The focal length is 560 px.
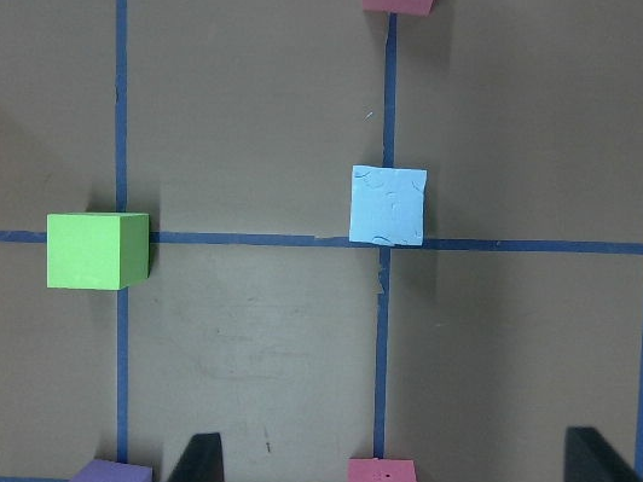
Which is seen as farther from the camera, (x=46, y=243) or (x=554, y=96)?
(x=46, y=243)

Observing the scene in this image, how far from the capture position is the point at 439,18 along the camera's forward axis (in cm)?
48.8

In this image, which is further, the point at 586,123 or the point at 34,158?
the point at 34,158

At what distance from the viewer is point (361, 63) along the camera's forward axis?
0.50m

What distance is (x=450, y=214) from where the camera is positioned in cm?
49.8

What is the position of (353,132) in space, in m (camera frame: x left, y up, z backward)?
(-0.029, 0.097, -0.500)

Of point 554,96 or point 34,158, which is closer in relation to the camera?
point 554,96

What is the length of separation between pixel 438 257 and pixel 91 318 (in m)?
0.32

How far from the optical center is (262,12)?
49.9 cm

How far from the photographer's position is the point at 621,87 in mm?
480

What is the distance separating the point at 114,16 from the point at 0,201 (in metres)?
0.20

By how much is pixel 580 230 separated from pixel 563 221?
0.67 inches

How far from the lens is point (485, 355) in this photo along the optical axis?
0.50 m

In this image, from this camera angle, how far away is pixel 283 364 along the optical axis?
51.9 centimetres

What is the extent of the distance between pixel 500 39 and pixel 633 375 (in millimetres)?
324

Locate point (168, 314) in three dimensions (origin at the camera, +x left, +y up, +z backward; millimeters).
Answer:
(141, -68, -524)

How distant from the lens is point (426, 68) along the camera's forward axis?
1.614ft

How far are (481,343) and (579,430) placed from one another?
0.38 metres

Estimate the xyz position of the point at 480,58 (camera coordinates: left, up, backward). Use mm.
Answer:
(-140, 161, -488)

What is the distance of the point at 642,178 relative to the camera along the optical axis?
19.03 inches

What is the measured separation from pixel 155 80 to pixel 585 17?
38.3 cm
